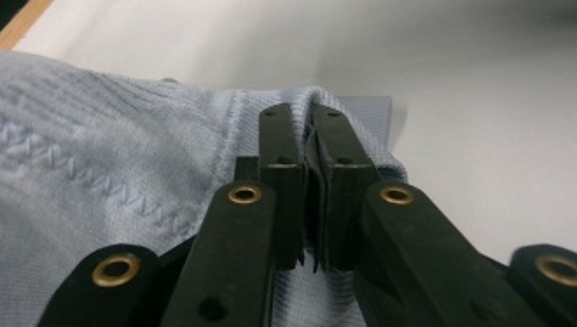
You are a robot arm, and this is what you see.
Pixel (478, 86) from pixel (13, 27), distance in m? It comes to 0.502 m.
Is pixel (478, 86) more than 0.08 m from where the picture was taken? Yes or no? yes
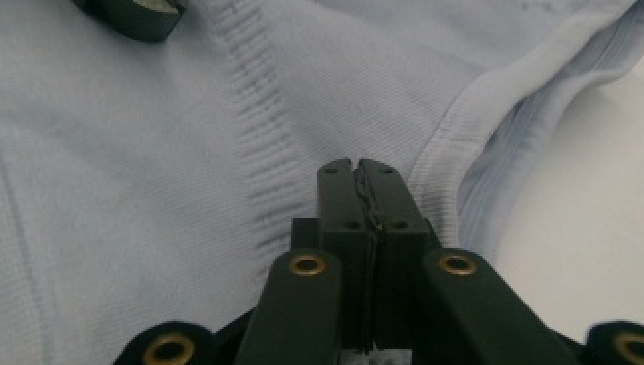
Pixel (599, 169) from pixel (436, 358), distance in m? It comes to 0.148 m.
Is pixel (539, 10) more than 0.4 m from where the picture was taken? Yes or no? no
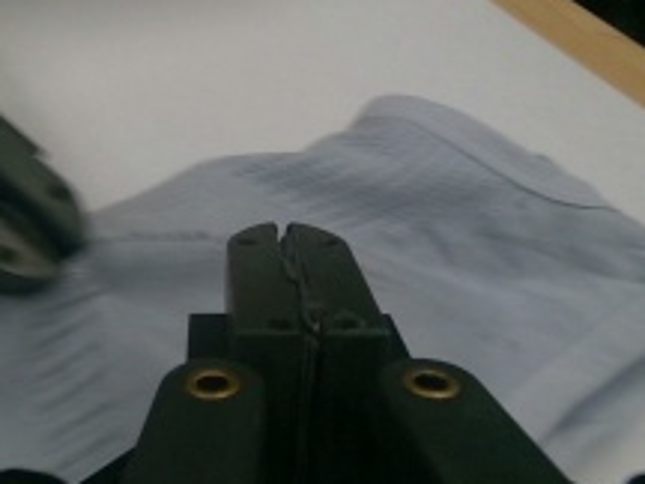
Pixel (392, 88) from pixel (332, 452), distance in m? It comes to 0.235 m.
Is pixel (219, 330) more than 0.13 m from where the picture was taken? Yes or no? no
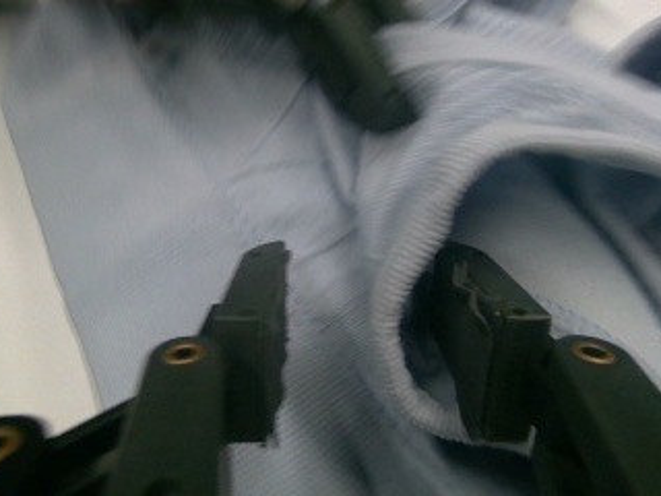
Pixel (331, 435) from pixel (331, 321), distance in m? It comes to 0.029 m.
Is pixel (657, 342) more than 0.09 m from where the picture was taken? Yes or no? yes
